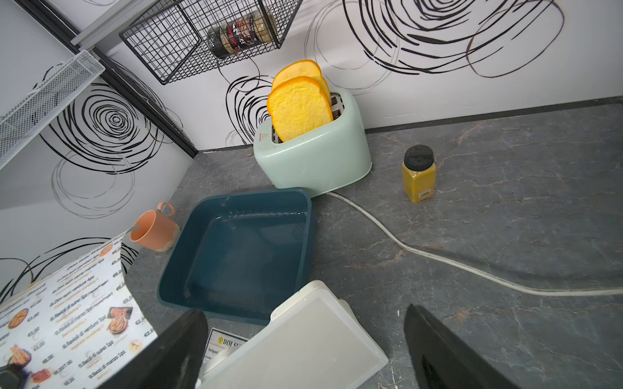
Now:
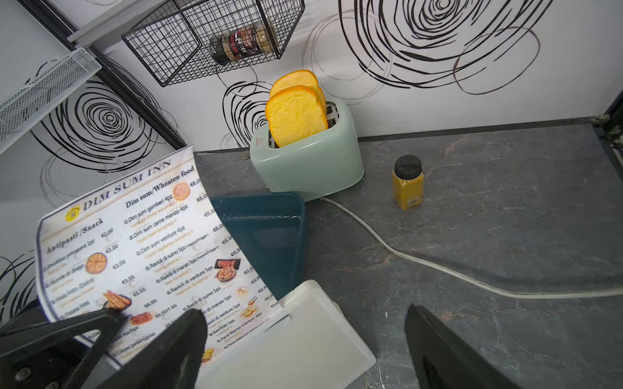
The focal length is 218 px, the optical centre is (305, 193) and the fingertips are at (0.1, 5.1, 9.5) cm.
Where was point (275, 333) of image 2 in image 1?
[281, 334]
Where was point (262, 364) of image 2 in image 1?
[269, 366]
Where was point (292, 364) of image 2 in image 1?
[300, 366]
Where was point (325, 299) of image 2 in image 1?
[332, 299]
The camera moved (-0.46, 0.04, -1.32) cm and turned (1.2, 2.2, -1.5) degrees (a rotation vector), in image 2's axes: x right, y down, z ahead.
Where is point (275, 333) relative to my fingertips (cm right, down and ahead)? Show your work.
Match in image 1: (281, 334)
Lens distortion: small
Corrected for the turn = (281, 334) rotated by (-1.2, -2.2, 1.5) degrees = (268, 341)
Shift in y = 341 - 333 = 8 px, too small to triangulate
Depth by eye ≈ 22.3 cm
Right of the camera ≈ -3.1 cm
Down from the camera ≈ 13.3 cm
Offset = (right, down, depth) - fingertips = (-3.1, 13.3, 22.3) - (0.1, 5.1, 9.5) = (-3.2, 8.2, 12.8) cm
Between the fingers? no
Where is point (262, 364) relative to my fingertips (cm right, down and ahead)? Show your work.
Match in image 1: (269, 366)
Lens distortion: small
Corrected for the turn = (269, 366) rotated by (-1.2, -2.2, 1.5) degrees = (255, 374)
Shift in y = 374 - 364 = 10 px
Pixels from centre = 374 - 193 = 181 px
Depth = (focal length * move down - pixels from centre * move ahead) / shift = (218 * 0.04 - 181 * (-1.32)) / 10 = (8.72 - (-238.92)) / 10 = 247.64 / 10 = 24.8 cm
Right of the camera ≈ -4.8 cm
Down from the camera ≈ 18.1 cm
Offset = (right, down, depth) - fingertips = (-4.8, 18.1, 24.8) - (0.1, 5.1, 9.5) = (-4.9, 13.0, 15.3) cm
Between the fingers? no
